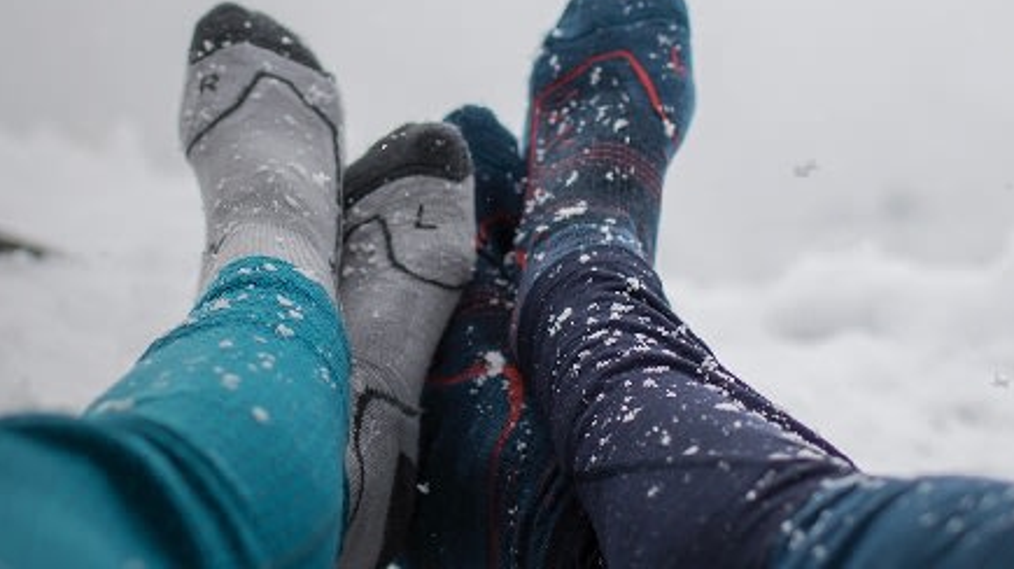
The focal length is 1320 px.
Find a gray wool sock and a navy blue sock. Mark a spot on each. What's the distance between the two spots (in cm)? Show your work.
Gray wool sock: pixel (262, 145), depth ~ 81.3 cm
Navy blue sock: pixel (607, 120), depth ~ 86.9 cm
Offset in the image plane ~ 22.2 cm
Depth offset = 86.9 - 81.3 = 5.6 cm
Total distance = sqrt(offset in the image plane**2 + depth offset**2) = sqrt(22.2**2 + 5.6**2) = 22.9 cm
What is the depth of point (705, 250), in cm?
108.8
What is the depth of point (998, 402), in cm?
87.3
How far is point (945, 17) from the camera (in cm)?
119.4
